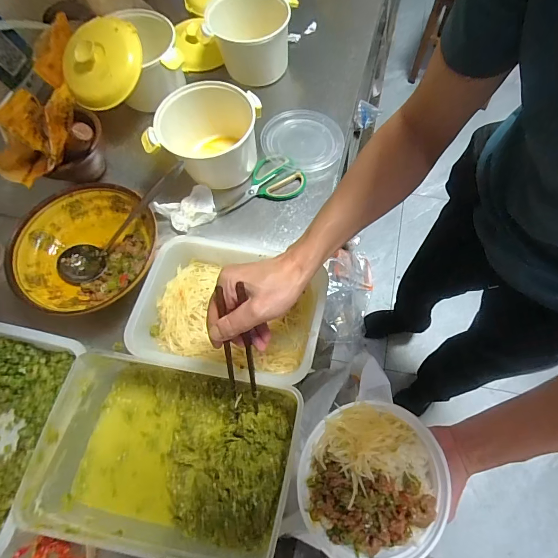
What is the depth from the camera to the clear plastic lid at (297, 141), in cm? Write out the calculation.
Edges: (260, 141), (345, 141)
Actual size across the view ≈ 17.6 cm
Size in pixels = 345 − 260 = 85 px
Focal length ≈ 340 px
Distance = focal length × actual size ÷ size in pixels = 340 × 17.6 ÷ 85 = 70.4 cm
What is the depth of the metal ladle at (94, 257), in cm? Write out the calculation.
Edges: (56, 267), (182, 169)
Actual size across the view ≈ 26.8 cm
Size in pixels = √((182 − 56)² + (267 − 169)²) = 160 px
Distance = focal length × actual size ÷ size in pixels = 340 × 26.8 ÷ 160 = 57.0 cm
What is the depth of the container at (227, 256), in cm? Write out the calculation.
Edges: (138, 295), (319, 331)
Actual size across the view ≈ 29.4 cm
Size in pixels = √((319 − 138)² + (331 − 295)²) = 185 px
Distance = focal length × actual size ÷ size in pixels = 340 × 29.4 ÷ 185 = 54.0 cm
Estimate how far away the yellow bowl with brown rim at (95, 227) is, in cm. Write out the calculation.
Edges: (7, 249), (155, 249)
Actual size across the view ≈ 24.8 cm
Size in pixels = 155 − 7 = 148 px
Distance = focal length × actual size ÷ size in pixels = 340 × 24.8 ÷ 148 = 57.0 cm
